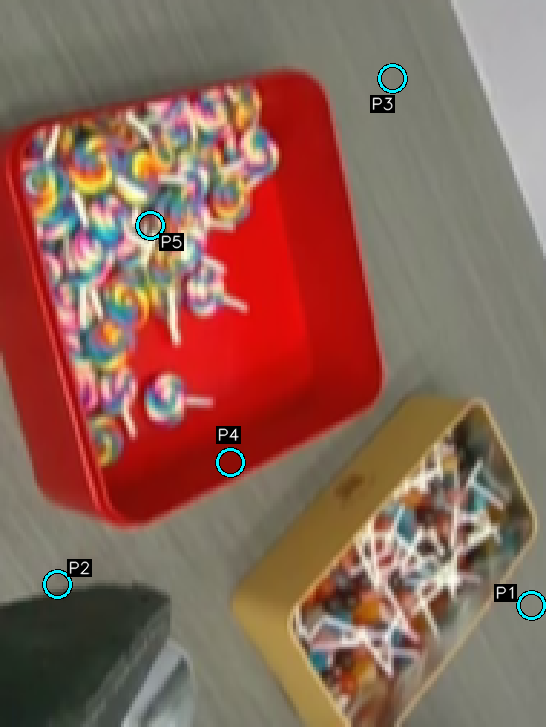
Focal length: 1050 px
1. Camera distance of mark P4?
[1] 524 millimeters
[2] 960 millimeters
1
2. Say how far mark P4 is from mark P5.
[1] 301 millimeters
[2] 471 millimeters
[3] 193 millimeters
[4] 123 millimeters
4
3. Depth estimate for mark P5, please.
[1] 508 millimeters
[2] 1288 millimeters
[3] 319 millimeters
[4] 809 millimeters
1
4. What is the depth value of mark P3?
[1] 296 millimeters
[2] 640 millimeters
2
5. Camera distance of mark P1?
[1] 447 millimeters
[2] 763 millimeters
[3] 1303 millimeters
2
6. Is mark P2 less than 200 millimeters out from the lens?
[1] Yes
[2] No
2
